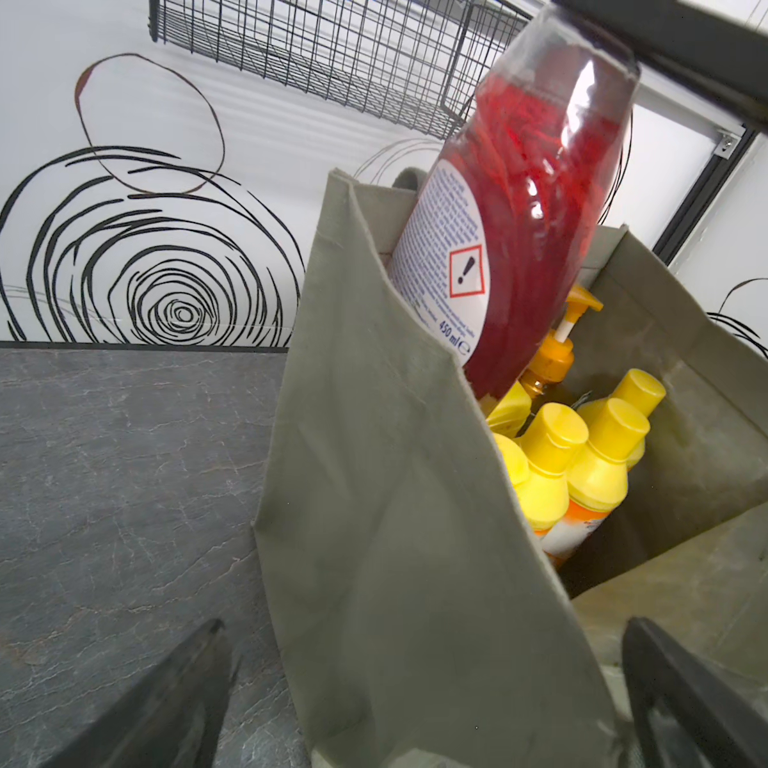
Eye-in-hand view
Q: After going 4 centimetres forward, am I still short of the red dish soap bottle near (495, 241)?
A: Yes.
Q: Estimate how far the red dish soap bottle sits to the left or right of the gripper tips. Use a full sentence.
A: The TCP must translate sideways to align with the red dish soap bottle, by 2.4 centimetres to the right.
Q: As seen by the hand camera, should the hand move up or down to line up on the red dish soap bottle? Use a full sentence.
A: To aim directly at the red dish soap bottle, the end effector must shift, in its own camera frame, up.
